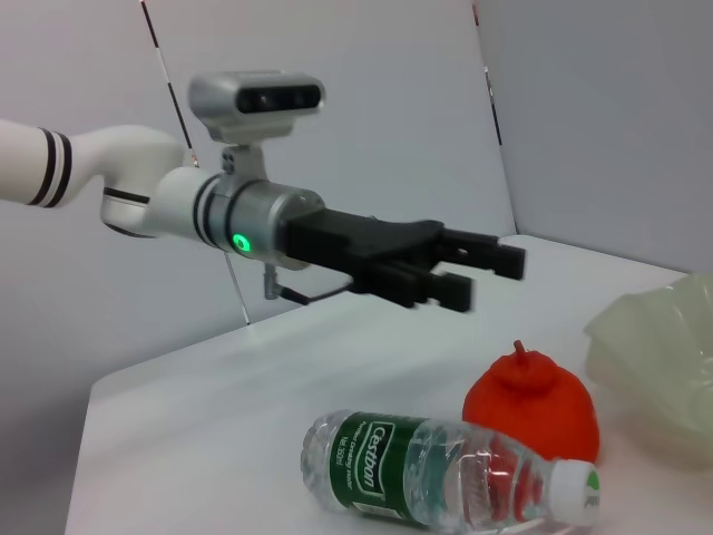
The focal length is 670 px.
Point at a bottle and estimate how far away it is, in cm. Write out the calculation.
Location: (443, 476)
Opposite edges: (300, 461), (598, 493)
Size in pixels = √((598 - 300)² + (493 - 461)²) = 300 px
True size ≈ 18.1 cm
Distance from the camera = focal length × true size / size in pixels = 670 × 18.1 / 300 = 40.4 cm
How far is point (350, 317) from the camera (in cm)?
80.8
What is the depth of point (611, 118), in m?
0.706
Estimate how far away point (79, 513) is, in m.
0.529
